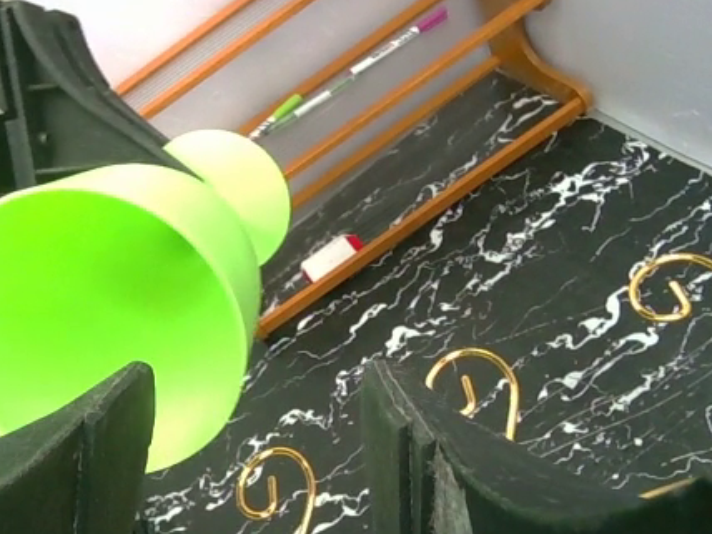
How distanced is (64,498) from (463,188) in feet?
2.471

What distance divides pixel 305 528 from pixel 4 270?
534mm

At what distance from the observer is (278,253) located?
0.885 m

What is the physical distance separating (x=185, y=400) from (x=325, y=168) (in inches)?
29.17

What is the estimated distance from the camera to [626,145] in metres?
0.768

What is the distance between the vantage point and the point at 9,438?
93mm

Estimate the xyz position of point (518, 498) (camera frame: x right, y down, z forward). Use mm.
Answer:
(17, 24, 69)

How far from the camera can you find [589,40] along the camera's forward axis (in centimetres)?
76.4

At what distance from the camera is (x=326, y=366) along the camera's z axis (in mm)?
749

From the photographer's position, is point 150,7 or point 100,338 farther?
point 150,7

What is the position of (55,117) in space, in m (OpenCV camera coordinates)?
(-0.138, -0.069, 0.292)

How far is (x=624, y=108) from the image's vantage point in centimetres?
78.3

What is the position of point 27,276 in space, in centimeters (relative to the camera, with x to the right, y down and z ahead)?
(-9.8, 0.3, 18.7)

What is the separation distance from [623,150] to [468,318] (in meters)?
0.261

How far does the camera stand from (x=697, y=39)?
25.13 inches

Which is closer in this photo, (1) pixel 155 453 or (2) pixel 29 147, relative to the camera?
(1) pixel 155 453

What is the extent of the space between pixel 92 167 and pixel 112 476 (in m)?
0.218

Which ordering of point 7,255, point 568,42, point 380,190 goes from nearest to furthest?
point 7,255
point 568,42
point 380,190

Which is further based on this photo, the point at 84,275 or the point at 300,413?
the point at 300,413

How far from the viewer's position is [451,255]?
2.536 feet

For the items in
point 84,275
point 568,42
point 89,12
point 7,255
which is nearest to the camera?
point 7,255

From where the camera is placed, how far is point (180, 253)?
8.47 inches

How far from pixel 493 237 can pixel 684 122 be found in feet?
0.738
